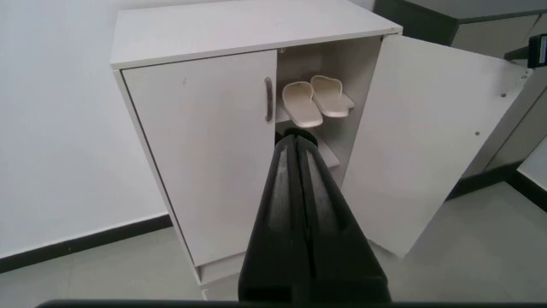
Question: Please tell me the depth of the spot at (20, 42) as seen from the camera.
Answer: 25.3 in

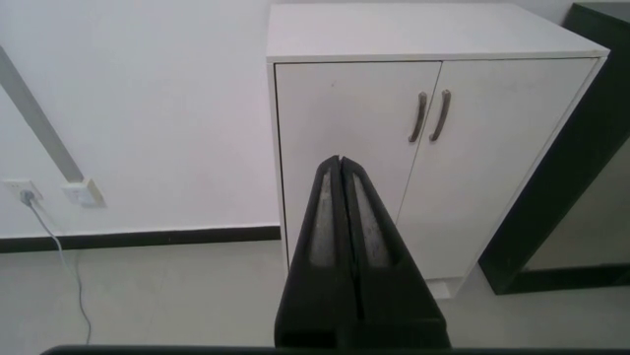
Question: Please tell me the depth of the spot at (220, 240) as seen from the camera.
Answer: 50.2 in

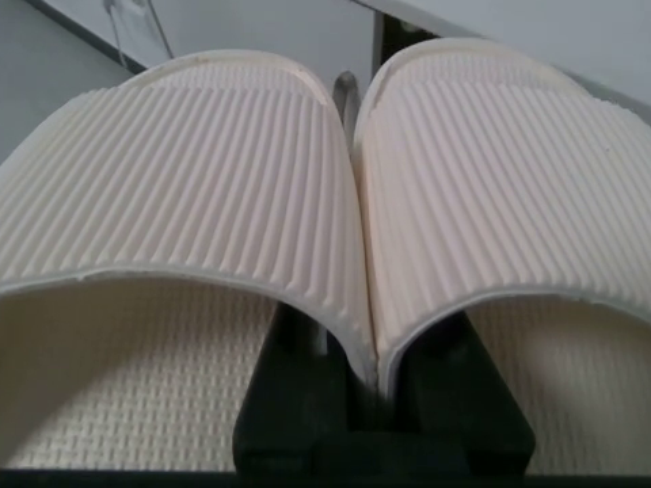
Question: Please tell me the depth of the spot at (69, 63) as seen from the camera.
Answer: 65.6 in

